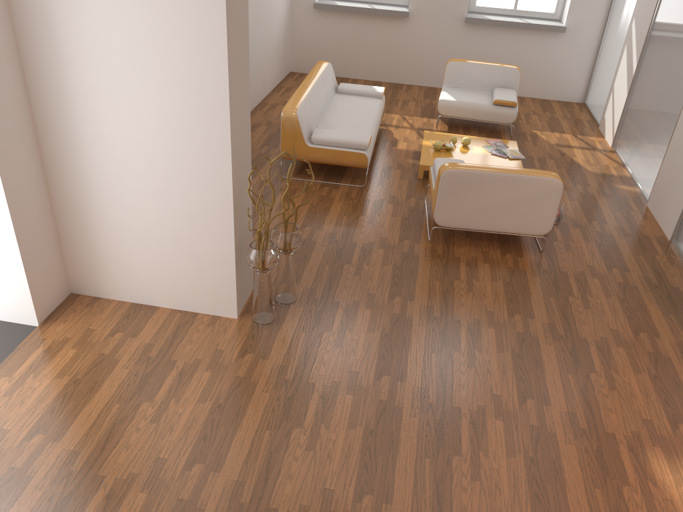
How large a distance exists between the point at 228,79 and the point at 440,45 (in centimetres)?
611

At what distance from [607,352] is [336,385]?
68.0 inches

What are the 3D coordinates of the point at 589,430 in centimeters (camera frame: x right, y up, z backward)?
(130, -92, -310)

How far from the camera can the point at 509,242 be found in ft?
15.7

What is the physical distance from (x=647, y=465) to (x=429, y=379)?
1158 mm

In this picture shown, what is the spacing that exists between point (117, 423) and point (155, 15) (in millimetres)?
2007

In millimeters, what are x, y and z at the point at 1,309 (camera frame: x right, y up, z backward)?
(-2032, -320, -3530)

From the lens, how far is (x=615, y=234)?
16.5 feet

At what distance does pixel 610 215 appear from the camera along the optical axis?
17.5 ft

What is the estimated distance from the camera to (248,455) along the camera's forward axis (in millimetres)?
2832

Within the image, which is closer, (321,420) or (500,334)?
(321,420)

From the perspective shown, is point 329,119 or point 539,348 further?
point 329,119

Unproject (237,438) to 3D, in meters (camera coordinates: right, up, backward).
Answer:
(-0.51, -0.90, -2.91)

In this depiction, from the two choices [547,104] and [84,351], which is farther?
[547,104]

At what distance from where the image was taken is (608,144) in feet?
22.9

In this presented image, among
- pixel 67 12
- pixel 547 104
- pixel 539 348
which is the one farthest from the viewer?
pixel 547 104

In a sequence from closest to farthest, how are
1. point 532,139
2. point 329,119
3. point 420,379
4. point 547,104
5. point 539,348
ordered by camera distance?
point 420,379, point 539,348, point 329,119, point 532,139, point 547,104

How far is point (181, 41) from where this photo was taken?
113 inches

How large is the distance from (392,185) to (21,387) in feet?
11.7

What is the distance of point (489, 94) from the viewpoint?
7185 mm

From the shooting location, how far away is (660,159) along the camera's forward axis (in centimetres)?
545

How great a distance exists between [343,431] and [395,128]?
470 centimetres

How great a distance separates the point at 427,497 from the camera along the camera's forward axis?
2.69m
